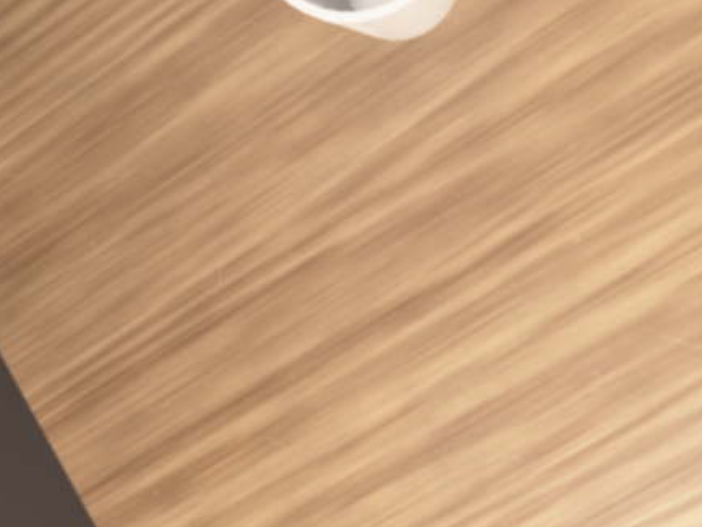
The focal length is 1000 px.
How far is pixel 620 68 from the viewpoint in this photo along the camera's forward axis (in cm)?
36.3

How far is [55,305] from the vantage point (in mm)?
415

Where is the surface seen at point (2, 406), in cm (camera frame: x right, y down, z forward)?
(-14.0, 5.7, 40.2)

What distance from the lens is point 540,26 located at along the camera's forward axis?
0.37 m

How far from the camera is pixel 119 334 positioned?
0.41m

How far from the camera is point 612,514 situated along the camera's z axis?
36.6cm

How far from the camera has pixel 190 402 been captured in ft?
1.32

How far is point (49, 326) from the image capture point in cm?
41.6

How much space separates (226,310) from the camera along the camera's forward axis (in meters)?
0.40

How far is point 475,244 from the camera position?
1.232 feet
